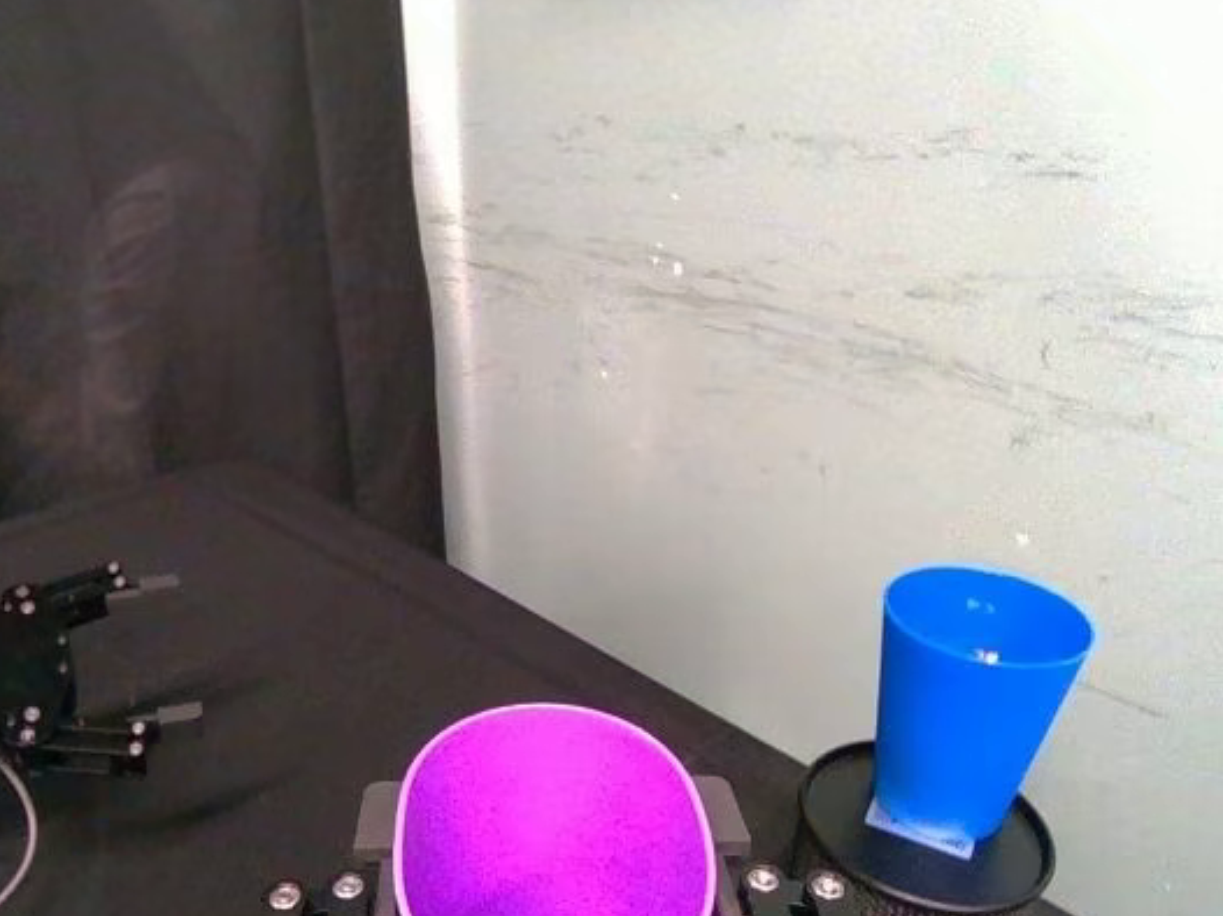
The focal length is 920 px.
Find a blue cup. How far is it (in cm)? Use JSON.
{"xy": [942, 752], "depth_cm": 30.1}
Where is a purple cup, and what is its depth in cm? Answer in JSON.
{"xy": [552, 835], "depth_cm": 16.8}
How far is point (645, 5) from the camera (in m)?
0.736
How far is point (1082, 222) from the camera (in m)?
0.540
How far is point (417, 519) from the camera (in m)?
1.070
